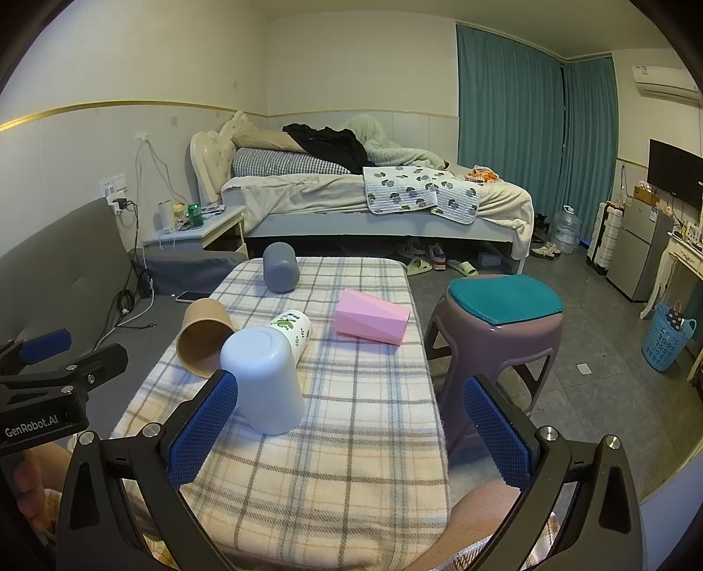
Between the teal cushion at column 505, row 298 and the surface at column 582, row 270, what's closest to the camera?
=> the teal cushion at column 505, row 298
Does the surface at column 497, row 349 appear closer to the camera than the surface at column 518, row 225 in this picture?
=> yes
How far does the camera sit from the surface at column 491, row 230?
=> 58.0 in
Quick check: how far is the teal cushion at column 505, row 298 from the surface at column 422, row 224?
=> 40.5 in
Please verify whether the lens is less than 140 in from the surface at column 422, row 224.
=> yes
